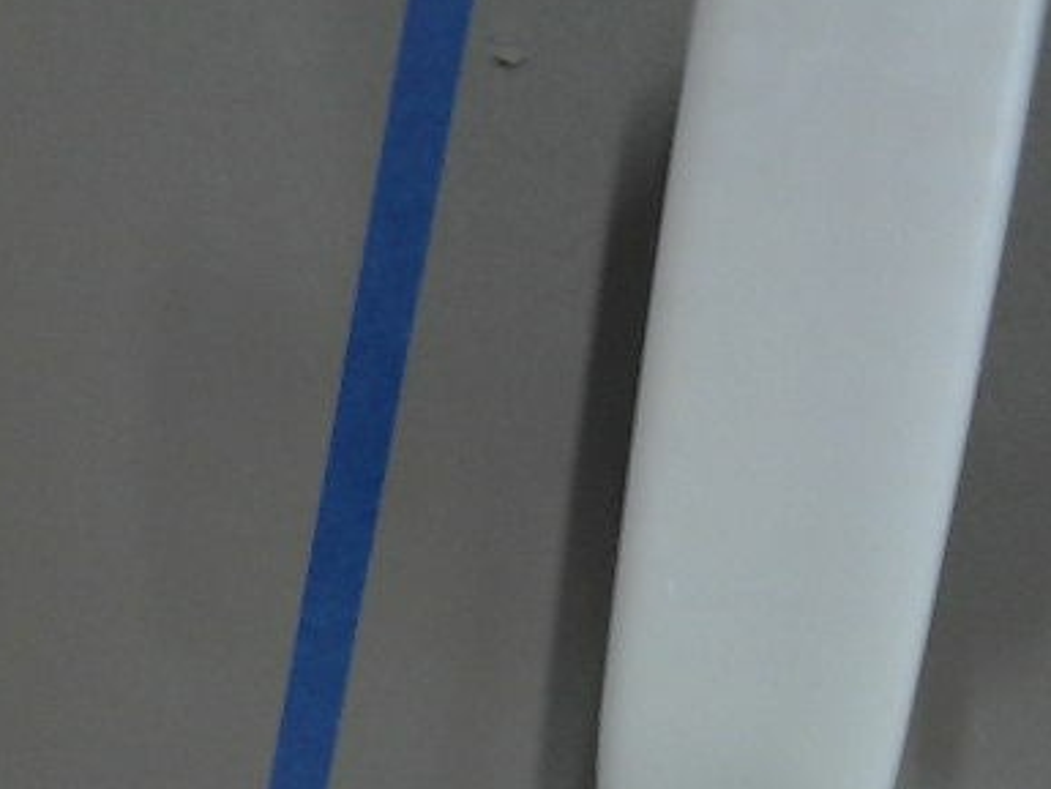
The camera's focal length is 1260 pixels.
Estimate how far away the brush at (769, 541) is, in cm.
16.1
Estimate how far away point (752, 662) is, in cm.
16.3
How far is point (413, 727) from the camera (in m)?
0.216
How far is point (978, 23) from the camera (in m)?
0.149
